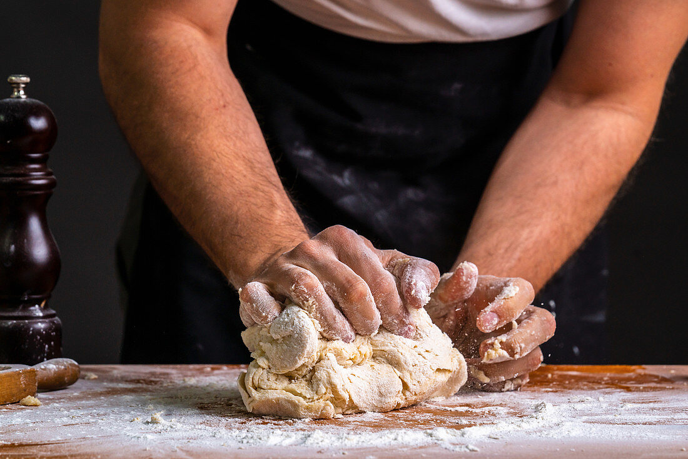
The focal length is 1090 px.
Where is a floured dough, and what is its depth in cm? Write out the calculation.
Pixel: (344, 369)
Edges: (239, 377), (463, 367)
Apparent size = √((463 − 239)² + (377 − 367)²) = 224 px
True size ≈ 20.0 cm
Depth = focal length × true size ÷ apparent size = 1090 × 20.0 ÷ 224 = 97.3 cm
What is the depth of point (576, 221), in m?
1.294
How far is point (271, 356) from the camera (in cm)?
96.6
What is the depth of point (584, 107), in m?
1.330
